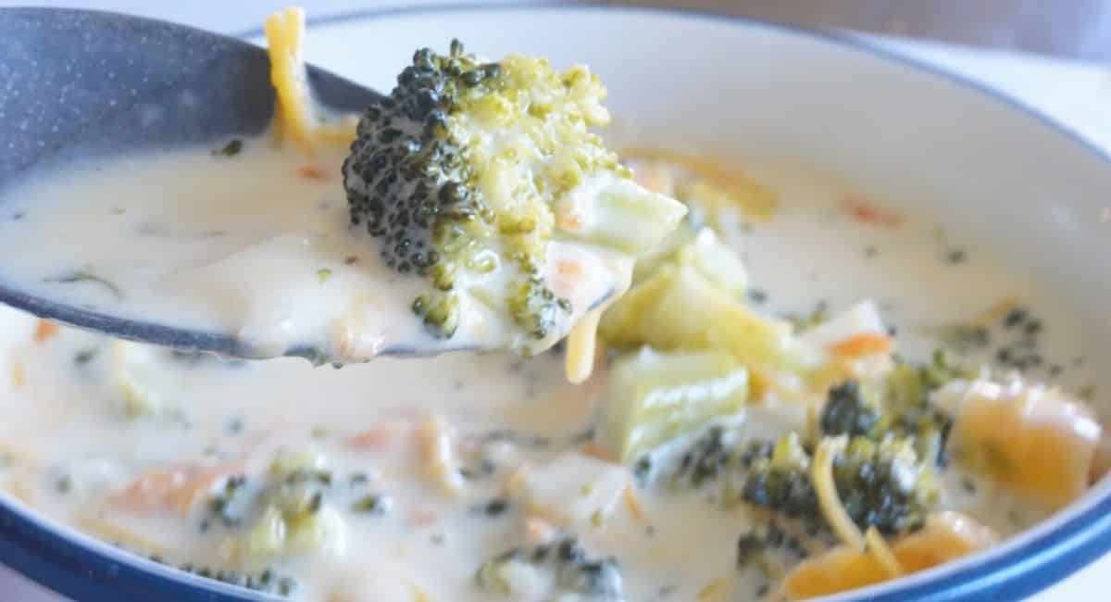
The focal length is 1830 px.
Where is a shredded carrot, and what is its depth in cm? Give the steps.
Position in the image: (172, 488)
Endpoints: (110, 503), (241, 468)
Apparent size = √((241 − 110)² + (503 − 468)²) = 136 px
True size ≈ 2.2 cm
Depth = focal length × true size / apparent size = 1830 × 2.2 / 136 = 29.6 cm
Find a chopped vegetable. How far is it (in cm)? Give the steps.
Position in the image: (1024, 436)
Endpoints: (935, 395), (1089, 468)
Apparent size = √((1089 − 935)² + (468 − 395)²) = 170 px
True size ≈ 2.8 cm
Depth = focal length × true size / apparent size = 1830 × 2.8 / 170 = 30.1 cm
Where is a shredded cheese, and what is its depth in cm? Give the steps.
Position in the image: (290, 76)
Endpoints: (282, 10), (302, 150)
Apparent size = √((302 − 282)² + (150 − 10)²) = 141 px
True size ≈ 2.2 cm
Depth = focal length × true size / apparent size = 1830 × 2.2 / 141 = 28.6 cm
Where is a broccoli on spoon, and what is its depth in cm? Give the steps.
Position in the image: (500, 198)
Endpoints: (390, 94), (604, 301)
Apparent size = √((604 − 390)² + (301 − 94)²) = 298 px
True size ≈ 4.2 cm
Depth = focal length × true size / apparent size = 1830 × 4.2 / 298 = 25.8 cm
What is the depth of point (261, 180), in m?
0.28
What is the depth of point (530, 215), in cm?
25.4
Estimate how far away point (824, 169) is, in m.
0.39
